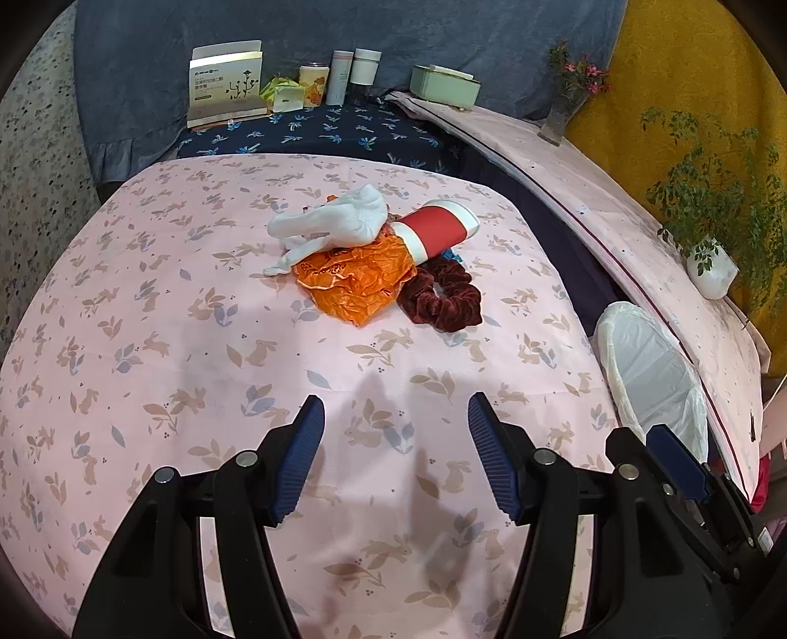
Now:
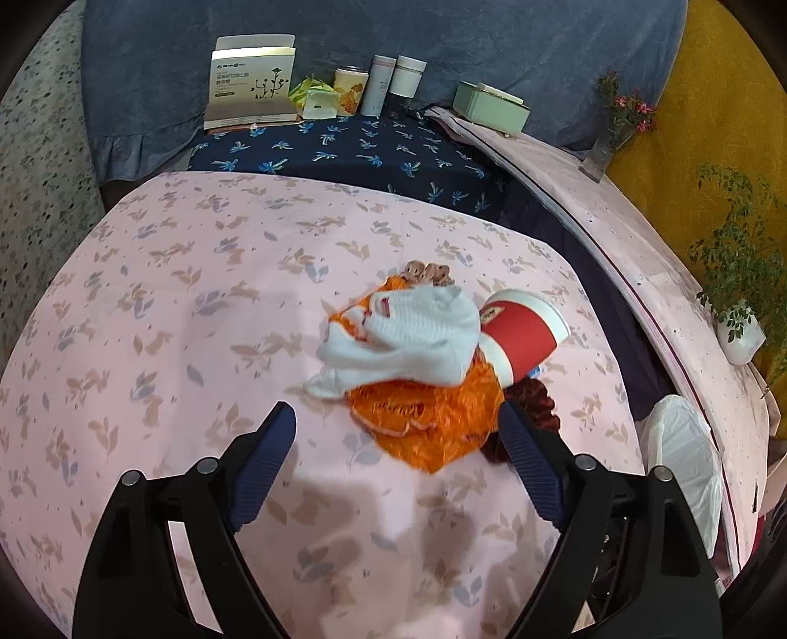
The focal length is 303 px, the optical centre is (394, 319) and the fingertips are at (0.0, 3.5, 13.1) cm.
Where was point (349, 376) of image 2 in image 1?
[295, 254]
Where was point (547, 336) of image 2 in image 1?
[458, 226]
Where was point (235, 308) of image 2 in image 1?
[217, 233]
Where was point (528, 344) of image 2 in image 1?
[440, 231]
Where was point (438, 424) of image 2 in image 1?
[359, 280]
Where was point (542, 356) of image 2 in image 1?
[455, 240]
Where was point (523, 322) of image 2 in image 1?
[436, 216]
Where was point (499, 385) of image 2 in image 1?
[407, 250]
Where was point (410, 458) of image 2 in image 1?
[341, 314]
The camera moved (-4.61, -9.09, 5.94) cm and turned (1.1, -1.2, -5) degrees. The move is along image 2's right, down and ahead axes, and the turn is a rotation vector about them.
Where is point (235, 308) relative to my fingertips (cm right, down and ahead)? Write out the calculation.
In image 1: (217, 233)
Lens distortion: too large to triangulate
Estimated depth ≈ 21.3 cm
Right of the camera ≈ -12.4 cm
Down from the camera ≈ -0.8 cm
Offset = (right, down, depth) − fingertips = (-12.4, -0.8, 21.3) − (0.0, 3.5, 13.1) = (-12.4, -4.3, 8.2) cm
Is that point where the fingertips would close? no
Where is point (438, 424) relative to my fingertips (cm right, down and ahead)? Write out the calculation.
In image 1: (359, 280)
Lens distortion: small
With the camera's turn undone = (359, 280) rotated by (-1.1, 1.2, 5) degrees = (369, 283)
Shift in y = 283 − 424 = -141 px
Pixels from centre = 283 − 319 = -36 px
Depth = (focal length × move down − pixels from centre × move ahead) ÷ shift = (303 × (-9.09) − (-36) × 5.94) ÷ (-141) = (-2754.27 − (-213.84)) ÷ (-141) = -2540.43 ÷ (-141) = 18.0 cm
Right of the camera ≈ 2.8 cm
Down from the camera ≈ 6.6 cm
Offset = (right, down, depth) − fingertips = (2.8, 6.6, 18.0) − (0.0, 3.5, 13.1) = (2.8, 3.1, 4.9) cm
Is that point where the fingertips would close? no
